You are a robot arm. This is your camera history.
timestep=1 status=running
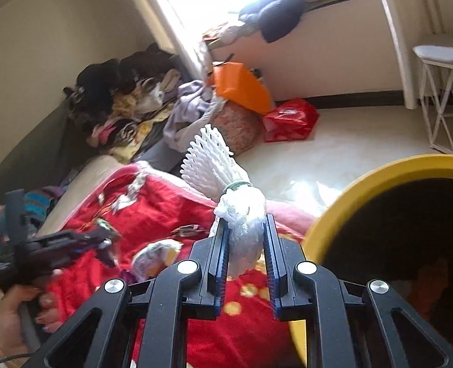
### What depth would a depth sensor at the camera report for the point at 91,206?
75.5 cm.

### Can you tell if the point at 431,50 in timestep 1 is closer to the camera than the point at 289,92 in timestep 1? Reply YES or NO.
YES.

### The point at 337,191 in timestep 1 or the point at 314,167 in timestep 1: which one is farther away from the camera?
The point at 314,167 in timestep 1.

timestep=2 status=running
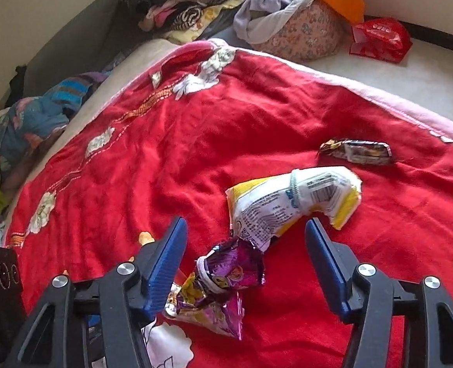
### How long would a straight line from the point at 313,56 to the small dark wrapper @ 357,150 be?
120.5 cm.

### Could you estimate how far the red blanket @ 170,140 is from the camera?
29.7 cm.

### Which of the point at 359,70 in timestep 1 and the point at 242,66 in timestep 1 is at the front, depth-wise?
The point at 359,70 in timestep 1.

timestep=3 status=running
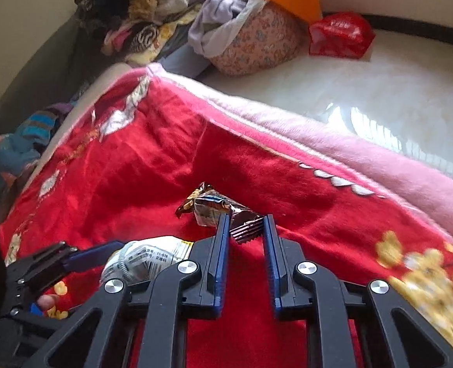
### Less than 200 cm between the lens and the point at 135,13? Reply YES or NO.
YES.

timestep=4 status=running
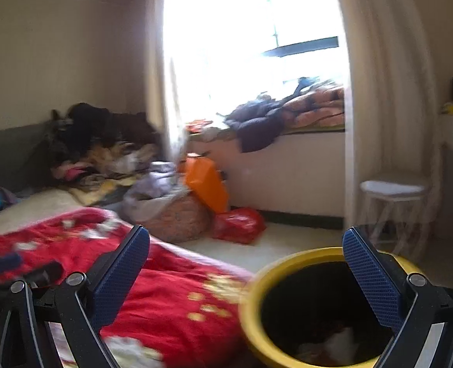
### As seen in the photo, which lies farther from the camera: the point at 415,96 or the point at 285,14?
The point at 285,14.

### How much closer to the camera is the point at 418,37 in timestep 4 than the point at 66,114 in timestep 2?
41.2 cm.

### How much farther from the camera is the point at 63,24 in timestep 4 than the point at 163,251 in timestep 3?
167.6 cm.

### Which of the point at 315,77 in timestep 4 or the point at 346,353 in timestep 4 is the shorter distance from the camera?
The point at 346,353 in timestep 4.

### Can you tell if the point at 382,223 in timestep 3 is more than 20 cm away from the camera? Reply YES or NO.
NO.

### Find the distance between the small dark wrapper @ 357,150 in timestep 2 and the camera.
16.3 cm.

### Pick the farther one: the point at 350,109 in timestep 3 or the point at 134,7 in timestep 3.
The point at 134,7 in timestep 3.

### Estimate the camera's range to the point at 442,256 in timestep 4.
81.7 cm.

